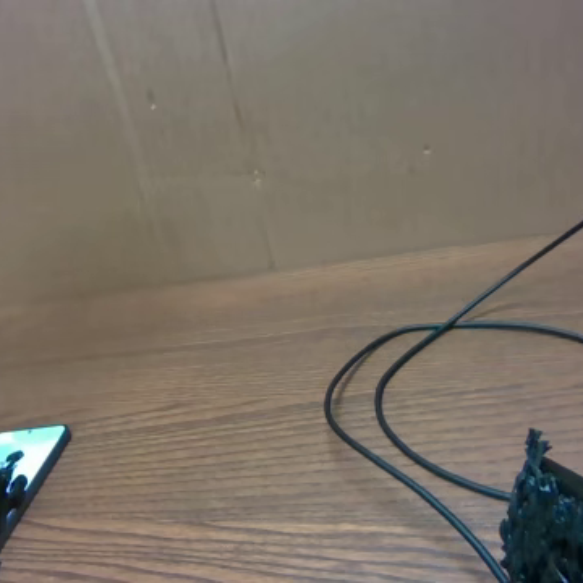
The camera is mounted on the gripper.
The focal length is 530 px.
The approach-axis offset between the TCP and the phone near [42, 442] is 26 centimeters.
Lining my fingers up with the phone near [42, 442] takes a sideways move of 18 centimeters left.
